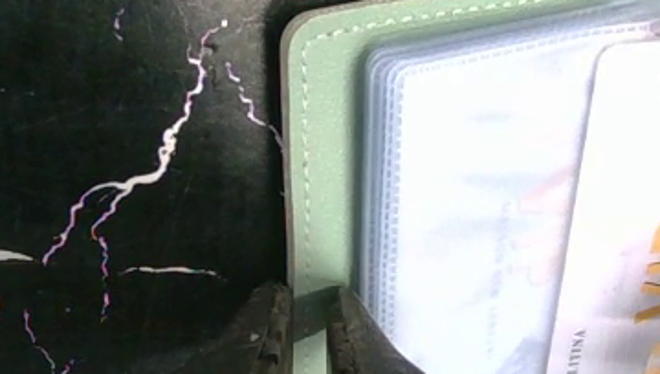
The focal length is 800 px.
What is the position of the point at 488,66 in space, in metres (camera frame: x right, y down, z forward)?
(0.025, -0.019, 0.129)

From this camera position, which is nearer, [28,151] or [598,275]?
[28,151]

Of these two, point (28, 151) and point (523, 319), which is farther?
point (523, 319)

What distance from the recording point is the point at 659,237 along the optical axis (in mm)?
156

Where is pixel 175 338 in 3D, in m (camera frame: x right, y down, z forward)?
(-0.029, 0.028, 0.145)

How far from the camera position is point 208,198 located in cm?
13.2

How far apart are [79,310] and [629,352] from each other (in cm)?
11.4

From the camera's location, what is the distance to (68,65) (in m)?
0.113

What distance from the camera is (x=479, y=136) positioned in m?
0.134

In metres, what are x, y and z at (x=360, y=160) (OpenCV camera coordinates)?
(0.005, -0.004, 0.133)

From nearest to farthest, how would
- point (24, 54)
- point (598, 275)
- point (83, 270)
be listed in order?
point (24, 54)
point (83, 270)
point (598, 275)

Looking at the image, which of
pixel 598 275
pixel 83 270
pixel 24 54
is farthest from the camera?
pixel 598 275

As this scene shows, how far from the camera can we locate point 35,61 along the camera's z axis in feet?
0.364

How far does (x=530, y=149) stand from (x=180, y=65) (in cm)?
6.2

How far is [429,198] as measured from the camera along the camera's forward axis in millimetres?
137

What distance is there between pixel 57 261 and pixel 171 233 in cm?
1.9

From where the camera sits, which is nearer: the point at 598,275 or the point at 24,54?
the point at 24,54

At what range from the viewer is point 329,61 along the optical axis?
0.124 meters

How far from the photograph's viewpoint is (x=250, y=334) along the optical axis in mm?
115

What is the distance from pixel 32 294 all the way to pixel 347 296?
0.053 m

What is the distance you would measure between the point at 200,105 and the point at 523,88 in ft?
0.174

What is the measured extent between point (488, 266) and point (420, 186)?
2.5 cm

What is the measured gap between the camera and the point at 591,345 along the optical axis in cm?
16.7
